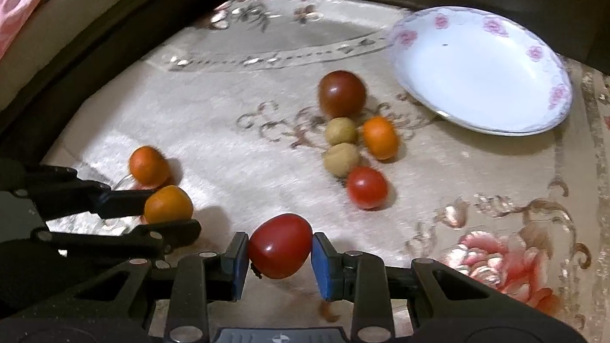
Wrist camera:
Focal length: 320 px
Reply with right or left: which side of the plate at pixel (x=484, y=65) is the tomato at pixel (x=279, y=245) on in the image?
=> left
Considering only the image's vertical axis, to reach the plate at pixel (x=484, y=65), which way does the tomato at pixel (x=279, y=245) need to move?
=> up
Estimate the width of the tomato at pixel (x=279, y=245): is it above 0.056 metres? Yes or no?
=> No
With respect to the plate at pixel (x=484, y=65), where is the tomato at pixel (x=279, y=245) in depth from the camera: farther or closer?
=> closer
